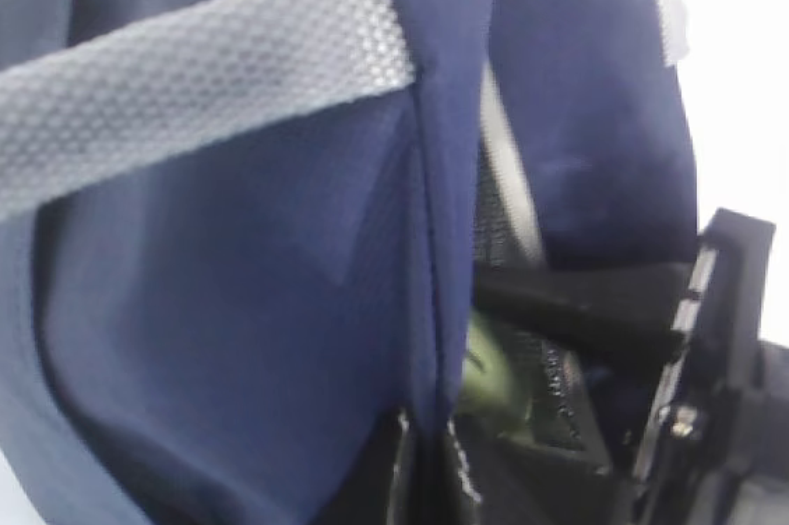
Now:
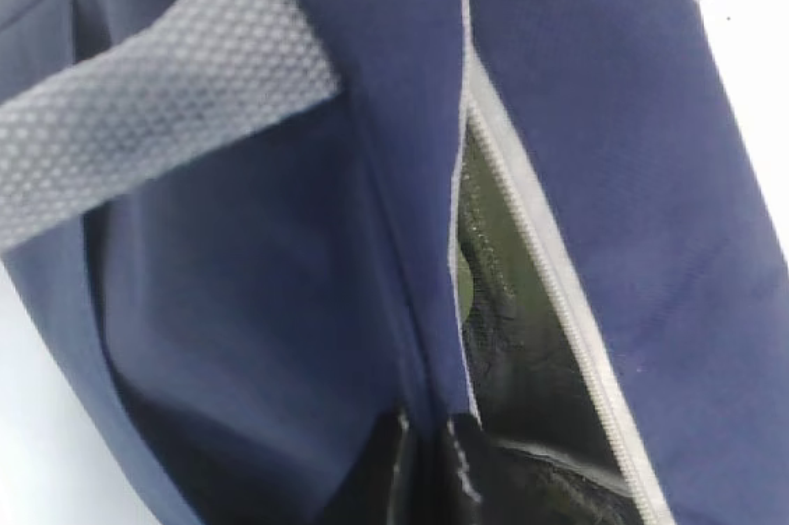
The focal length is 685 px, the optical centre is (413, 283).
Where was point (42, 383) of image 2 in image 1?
out of view
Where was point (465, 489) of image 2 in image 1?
on the gripper
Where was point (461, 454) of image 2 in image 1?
on the gripper
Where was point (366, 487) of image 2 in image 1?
on the gripper
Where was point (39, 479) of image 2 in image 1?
out of view
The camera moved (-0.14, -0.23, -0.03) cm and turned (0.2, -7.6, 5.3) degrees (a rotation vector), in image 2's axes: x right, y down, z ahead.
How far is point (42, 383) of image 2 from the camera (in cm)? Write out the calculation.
Same point in image 1: out of view, so can't triangulate
Depth ≈ 23.8 cm
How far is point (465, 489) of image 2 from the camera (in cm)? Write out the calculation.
Same point in image 1: it moves with the camera, so can't triangulate
Depth ≈ 9.1 cm
